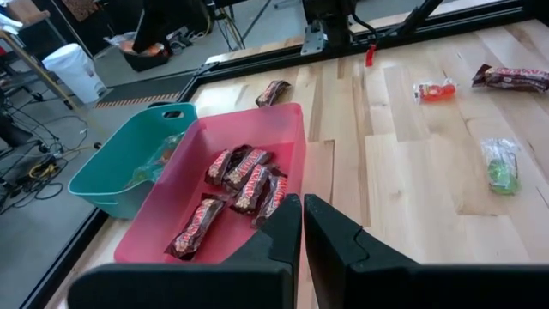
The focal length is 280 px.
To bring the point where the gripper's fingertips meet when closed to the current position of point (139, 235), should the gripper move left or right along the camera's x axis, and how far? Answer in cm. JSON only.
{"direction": "left", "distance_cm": 17.0}

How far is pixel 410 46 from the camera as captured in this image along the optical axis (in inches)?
22.40

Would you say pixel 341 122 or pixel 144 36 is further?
pixel 341 122

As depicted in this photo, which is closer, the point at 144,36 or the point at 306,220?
the point at 306,220

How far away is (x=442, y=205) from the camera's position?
30.0 cm

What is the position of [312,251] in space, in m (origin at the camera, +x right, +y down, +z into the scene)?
(0.011, 0.029, 0.087)

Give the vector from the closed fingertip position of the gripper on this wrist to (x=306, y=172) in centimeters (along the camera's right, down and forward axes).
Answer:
(3.2, 0.2, 28.7)

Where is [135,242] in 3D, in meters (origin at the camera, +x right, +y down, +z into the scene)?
(-0.161, 0.097, 0.314)

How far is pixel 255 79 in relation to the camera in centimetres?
66.5

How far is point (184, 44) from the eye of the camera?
14.921ft

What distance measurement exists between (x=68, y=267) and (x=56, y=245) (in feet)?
6.15

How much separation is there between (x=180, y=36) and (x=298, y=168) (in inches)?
197.32

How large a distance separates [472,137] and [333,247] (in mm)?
377

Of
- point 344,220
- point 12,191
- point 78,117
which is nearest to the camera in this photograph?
point 344,220

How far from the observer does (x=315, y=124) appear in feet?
1.55

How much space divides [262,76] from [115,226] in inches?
17.28

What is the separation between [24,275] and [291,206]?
2.33 m

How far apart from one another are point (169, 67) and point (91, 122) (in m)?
1.24

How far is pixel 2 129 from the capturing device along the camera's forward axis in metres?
3.05

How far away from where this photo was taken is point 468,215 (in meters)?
0.28

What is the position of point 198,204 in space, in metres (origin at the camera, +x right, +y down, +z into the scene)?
(-0.108, 0.066, 0.383)

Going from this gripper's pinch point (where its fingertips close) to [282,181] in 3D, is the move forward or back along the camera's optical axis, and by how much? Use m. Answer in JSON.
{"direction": "forward", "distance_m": 0.246}

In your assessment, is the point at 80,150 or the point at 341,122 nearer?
the point at 341,122

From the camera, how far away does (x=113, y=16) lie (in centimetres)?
371.9

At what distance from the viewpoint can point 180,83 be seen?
3296 mm

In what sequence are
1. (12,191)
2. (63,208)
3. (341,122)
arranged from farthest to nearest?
(12,191), (63,208), (341,122)

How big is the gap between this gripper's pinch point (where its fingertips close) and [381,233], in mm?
223
